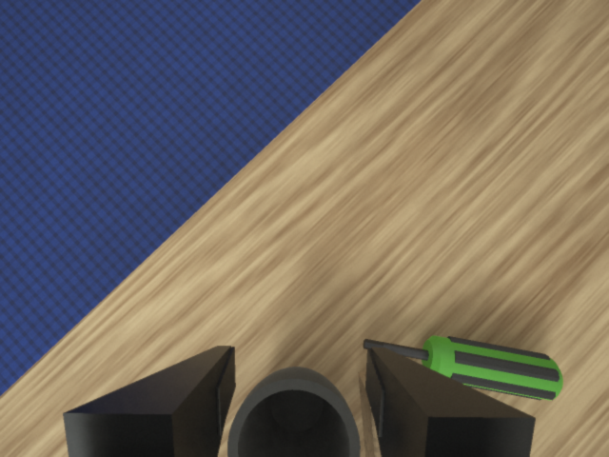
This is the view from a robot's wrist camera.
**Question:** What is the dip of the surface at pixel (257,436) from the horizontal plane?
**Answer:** 76 deg.

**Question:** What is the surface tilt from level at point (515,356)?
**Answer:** 52 deg.

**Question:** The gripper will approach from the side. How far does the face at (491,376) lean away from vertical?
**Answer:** 82 deg.

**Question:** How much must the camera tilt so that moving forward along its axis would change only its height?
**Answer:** 5 deg.

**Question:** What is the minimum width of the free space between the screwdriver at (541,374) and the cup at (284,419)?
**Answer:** 25 mm.

